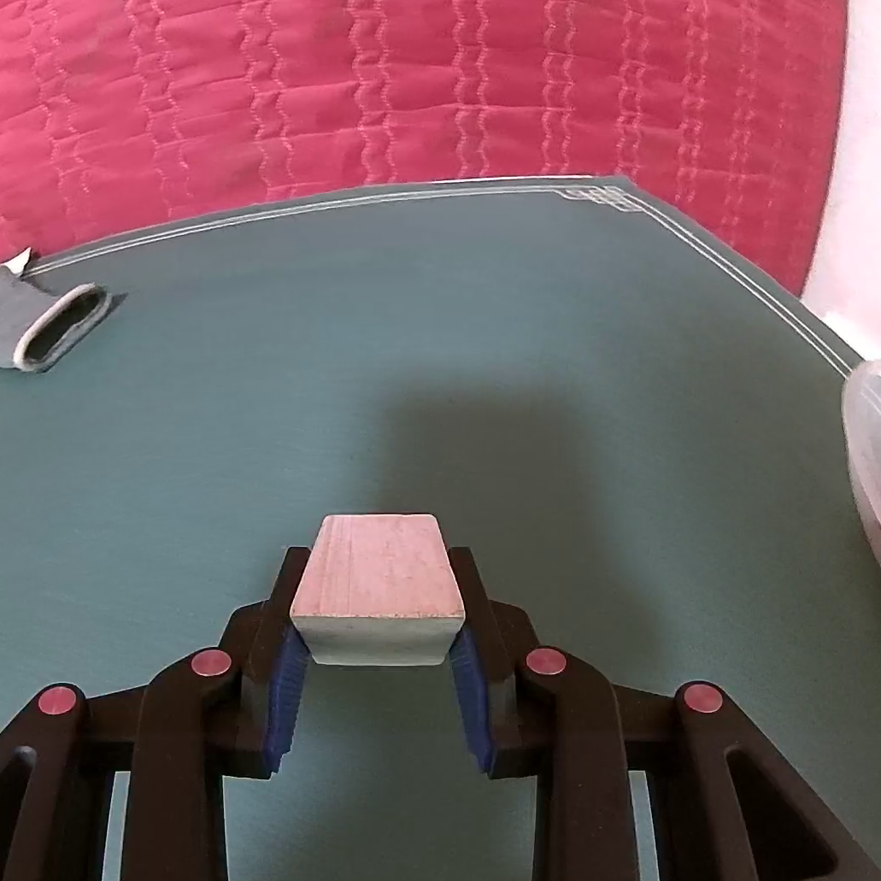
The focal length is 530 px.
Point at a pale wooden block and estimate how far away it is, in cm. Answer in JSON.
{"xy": [378, 597], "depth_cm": 9.7}
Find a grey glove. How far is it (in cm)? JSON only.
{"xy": [2, 323], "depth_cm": 30.3}
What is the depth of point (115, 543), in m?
0.19
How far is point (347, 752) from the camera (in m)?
0.14
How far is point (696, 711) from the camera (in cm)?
6.2
